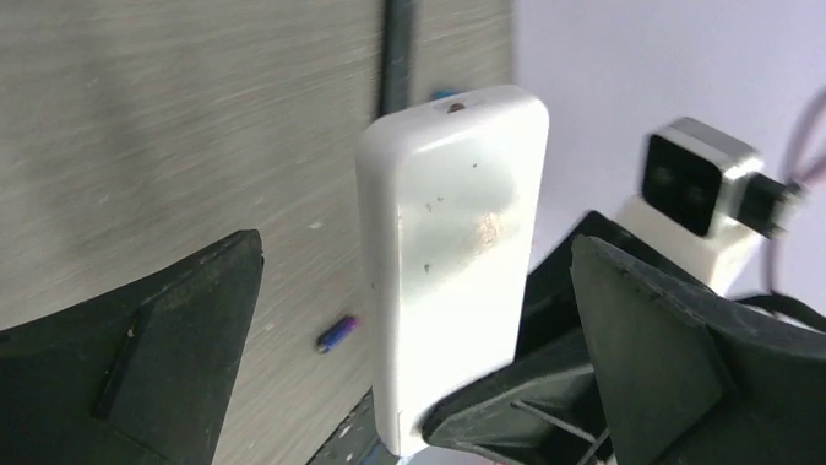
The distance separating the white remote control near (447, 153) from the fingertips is 33mm.
